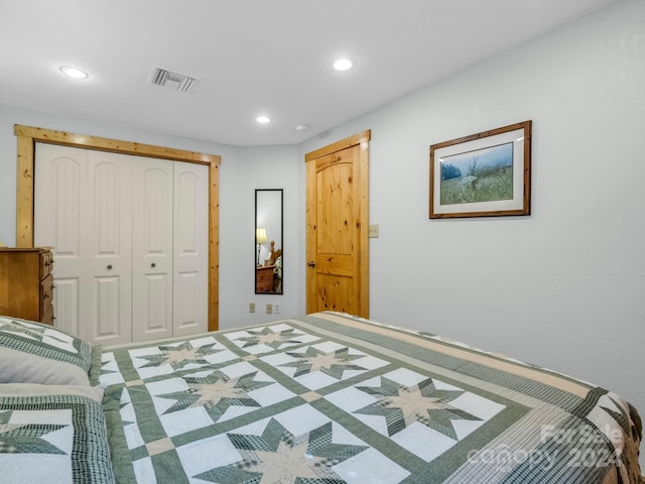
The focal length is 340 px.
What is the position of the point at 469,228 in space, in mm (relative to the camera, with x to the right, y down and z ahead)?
(1006, -93, 2303)

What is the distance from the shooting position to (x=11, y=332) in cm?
105

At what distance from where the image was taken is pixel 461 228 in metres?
2.35

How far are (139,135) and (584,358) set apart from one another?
4.05 m

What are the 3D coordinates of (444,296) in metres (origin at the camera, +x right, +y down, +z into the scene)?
(0.89, 0.40, 2.45)

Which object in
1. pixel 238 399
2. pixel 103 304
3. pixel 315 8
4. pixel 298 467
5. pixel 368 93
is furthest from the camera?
pixel 103 304

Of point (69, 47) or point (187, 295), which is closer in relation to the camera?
point (69, 47)

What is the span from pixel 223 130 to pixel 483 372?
330cm

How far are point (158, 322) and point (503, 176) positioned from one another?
3.54m

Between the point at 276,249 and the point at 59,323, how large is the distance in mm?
2230

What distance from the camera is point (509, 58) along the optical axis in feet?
6.82

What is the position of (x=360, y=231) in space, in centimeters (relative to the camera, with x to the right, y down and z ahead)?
(36, -10, 319)

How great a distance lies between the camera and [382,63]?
2225 mm

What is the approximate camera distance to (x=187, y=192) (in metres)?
3.82

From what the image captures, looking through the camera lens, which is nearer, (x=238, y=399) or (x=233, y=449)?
(x=233, y=449)

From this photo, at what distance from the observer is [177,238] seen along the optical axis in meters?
3.76

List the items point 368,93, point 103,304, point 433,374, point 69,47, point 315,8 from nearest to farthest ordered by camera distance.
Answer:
point 433,374, point 315,8, point 69,47, point 368,93, point 103,304

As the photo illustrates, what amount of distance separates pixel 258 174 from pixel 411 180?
6.88 ft

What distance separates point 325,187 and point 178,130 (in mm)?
1649

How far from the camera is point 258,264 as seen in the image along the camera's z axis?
417cm

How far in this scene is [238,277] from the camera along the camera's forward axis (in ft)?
13.6

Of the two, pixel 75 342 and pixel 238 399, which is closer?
pixel 238 399

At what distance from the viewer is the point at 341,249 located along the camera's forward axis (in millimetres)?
3443
